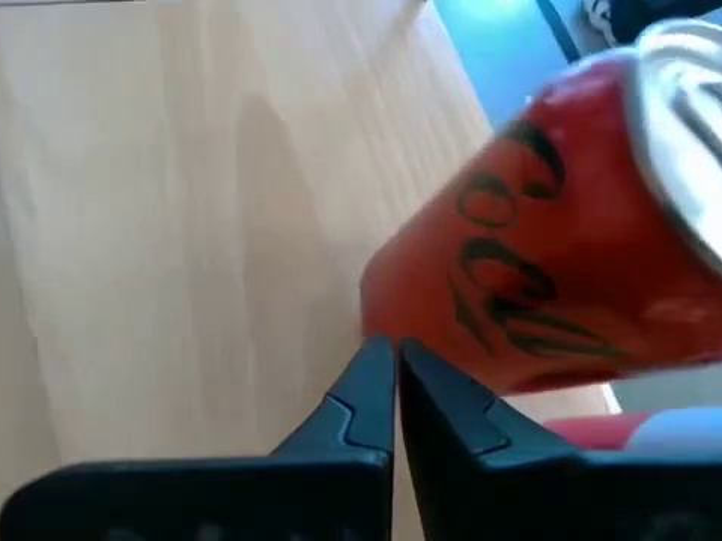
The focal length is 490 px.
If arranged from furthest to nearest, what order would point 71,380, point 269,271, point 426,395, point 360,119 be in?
point 360,119
point 269,271
point 71,380
point 426,395

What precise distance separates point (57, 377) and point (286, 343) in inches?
2.79

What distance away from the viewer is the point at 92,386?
0.488ft

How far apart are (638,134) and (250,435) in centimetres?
13.6

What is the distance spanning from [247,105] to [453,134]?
0.09 metres

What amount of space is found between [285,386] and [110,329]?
0.195 feet

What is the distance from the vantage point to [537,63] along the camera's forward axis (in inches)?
63.70

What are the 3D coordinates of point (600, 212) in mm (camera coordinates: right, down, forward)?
(41, -10, 84)

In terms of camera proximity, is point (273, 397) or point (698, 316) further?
point (273, 397)

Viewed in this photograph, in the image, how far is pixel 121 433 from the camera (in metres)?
0.15

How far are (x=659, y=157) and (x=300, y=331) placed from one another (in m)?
0.12

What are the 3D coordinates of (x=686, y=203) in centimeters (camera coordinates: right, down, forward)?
(5.2, -1.1, 7.8)

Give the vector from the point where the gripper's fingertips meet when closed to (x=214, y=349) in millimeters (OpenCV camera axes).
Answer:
(-60, 8, 54)

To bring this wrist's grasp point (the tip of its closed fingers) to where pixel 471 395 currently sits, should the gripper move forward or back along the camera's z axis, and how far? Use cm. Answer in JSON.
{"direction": "back", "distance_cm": 3.5}

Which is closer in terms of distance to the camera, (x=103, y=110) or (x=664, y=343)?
(x=664, y=343)

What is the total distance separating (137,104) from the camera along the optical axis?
0.18 m

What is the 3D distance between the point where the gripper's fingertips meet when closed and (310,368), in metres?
0.07

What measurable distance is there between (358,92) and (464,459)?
188 mm

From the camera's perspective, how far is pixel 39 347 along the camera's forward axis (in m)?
0.15

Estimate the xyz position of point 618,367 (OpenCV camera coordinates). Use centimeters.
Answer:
(5.3, 2.0, 10.1)

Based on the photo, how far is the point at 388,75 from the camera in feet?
0.74

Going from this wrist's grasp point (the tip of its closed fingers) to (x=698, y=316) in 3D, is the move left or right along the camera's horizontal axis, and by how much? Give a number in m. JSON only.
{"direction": "right", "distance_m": 0.048}

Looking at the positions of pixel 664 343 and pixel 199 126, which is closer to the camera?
pixel 664 343

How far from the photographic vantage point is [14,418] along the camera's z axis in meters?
0.18

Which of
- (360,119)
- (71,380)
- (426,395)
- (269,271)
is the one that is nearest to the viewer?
(426,395)

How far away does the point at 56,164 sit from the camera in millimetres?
167

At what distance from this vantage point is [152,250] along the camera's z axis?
168 millimetres
